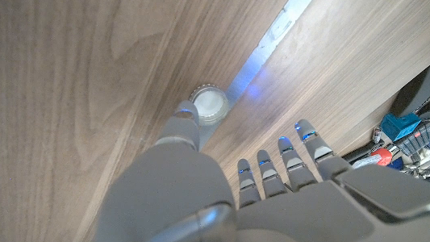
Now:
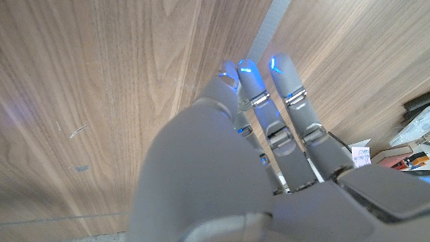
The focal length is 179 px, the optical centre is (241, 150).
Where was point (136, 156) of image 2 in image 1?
[40, 222]
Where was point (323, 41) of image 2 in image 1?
[286, 107]
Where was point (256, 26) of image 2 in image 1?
[224, 86]
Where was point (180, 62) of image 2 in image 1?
[127, 112]
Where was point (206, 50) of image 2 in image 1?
[164, 102]
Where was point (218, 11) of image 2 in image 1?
[183, 65]
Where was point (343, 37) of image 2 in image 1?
[302, 106]
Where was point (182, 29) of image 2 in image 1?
[135, 77]
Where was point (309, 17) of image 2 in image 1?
[275, 85]
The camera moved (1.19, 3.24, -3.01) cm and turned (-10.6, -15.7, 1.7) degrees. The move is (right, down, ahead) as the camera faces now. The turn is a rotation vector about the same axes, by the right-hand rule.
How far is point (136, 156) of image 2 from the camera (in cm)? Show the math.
Match in image 1: (40, 222)
Lens distortion: small, but non-square pixels can throw off triangulation
Depth by eye ≈ 33.2 cm
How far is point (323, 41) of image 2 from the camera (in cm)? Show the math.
Match in image 1: (286, 107)
Lens distortion: small, but non-square pixels can throw off triangulation
Depth by eye ≈ 22.9 cm
